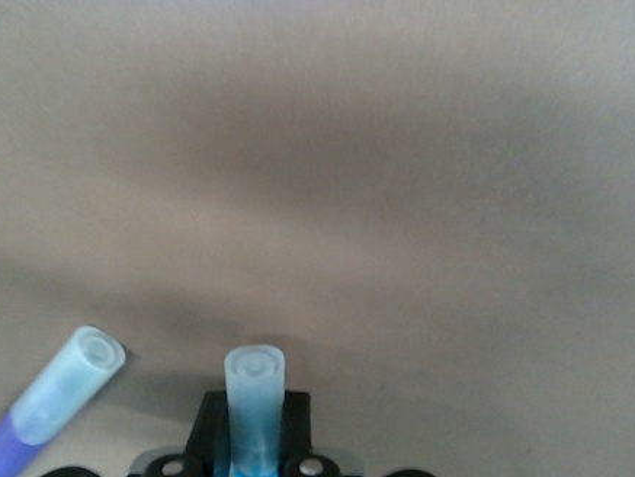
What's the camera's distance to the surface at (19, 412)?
15.9 cm.

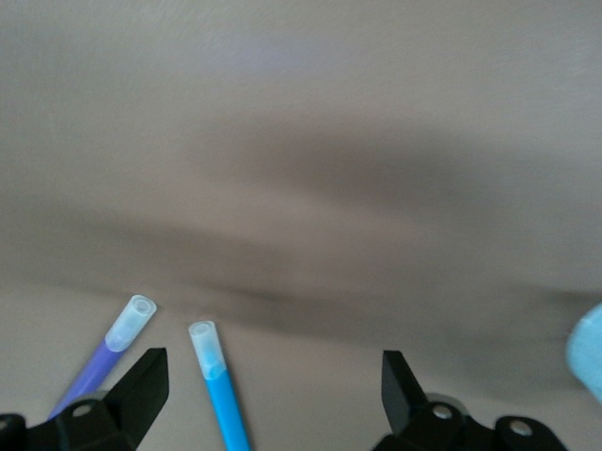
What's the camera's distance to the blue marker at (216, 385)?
23.5 cm.

